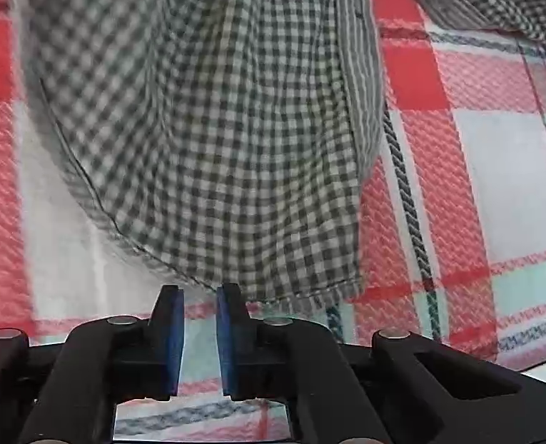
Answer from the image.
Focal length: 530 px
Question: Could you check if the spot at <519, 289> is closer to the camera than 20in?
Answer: Yes

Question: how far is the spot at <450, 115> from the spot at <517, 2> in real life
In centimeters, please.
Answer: Straight line: 9.0cm.

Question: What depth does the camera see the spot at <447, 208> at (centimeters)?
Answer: That's 23.1cm.

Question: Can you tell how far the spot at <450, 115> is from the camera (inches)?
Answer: About 9.5in from the camera.

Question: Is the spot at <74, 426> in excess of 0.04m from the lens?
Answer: Yes

